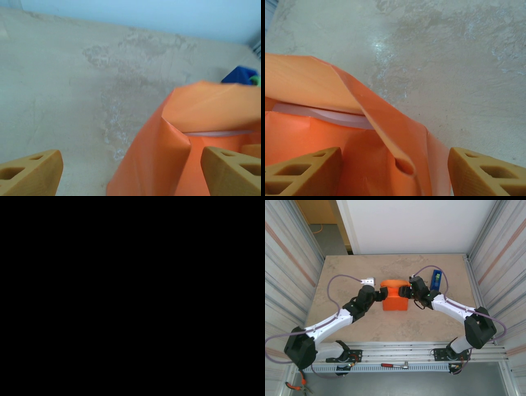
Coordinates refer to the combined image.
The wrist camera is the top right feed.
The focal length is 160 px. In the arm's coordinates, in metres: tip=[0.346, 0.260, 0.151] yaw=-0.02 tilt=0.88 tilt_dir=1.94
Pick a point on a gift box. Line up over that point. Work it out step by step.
Gift box: pixel (326, 116)
Going straight down, the gripper lands at: (439, 153)
Gap right in the image: about -0.050 m
Gap up in the image: about 0.026 m
Image right, in the arm's axes = (cos(yaw), sin(yaw)) = (cos(-0.02), sin(-0.02)) = (1.000, -0.020)
Image up, in the arm's axes = (-sin(yaw), cos(yaw)) = (0.020, 1.000)
Move = gap right * image right + gap up * image up = -0.050 * (1.000, -0.020) + 0.026 * (0.020, 1.000) = (-0.049, 0.027) m
Target = tip + move = (0.346, 0.260) + (-0.049, 0.027) = (0.297, 0.287) m
Distance to move = sqrt((-0.049)^2 + 0.027^2) = 0.056 m
Lined up before moving (within 0.02 m)? 0.056 >= 0.02, so no
